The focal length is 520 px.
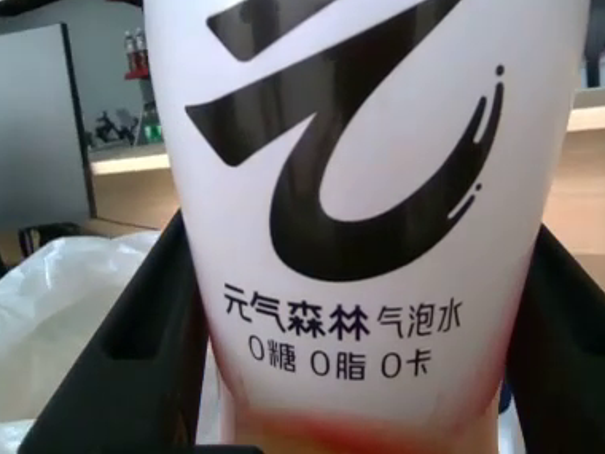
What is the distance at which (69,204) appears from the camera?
767mm

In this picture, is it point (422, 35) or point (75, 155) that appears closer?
point (422, 35)

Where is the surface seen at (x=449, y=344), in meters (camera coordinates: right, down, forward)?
(0.022, 0.018, 0.078)

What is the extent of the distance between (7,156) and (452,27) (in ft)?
2.88

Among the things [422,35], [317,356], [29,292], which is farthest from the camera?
[29,292]

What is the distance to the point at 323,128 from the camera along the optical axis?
0.203 feet

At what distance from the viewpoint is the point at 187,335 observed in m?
0.09

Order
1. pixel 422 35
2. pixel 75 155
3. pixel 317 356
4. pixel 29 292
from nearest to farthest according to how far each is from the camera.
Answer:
pixel 422 35
pixel 317 356
pixel 29 292
pixel 75 155

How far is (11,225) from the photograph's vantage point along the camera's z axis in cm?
80.7

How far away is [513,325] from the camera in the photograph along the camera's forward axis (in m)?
0.09

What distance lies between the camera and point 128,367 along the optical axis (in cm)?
7.6

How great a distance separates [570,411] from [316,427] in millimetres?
39

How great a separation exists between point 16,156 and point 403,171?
85.9 cm

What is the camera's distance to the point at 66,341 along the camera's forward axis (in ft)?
1.53

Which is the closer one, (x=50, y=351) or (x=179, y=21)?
(x=179, y=21)

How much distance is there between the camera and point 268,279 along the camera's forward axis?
7.4 cm

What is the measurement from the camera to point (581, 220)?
0.54m

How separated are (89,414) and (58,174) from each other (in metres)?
0.78

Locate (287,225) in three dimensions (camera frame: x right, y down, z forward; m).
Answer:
(-0.002, 0.000, 0.069)

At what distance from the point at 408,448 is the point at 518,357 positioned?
0.03 meters

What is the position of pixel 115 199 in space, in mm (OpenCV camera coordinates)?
(-321, -46, 895)

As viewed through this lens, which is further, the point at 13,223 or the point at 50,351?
the point at 13,223

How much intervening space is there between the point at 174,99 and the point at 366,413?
5.5 cm
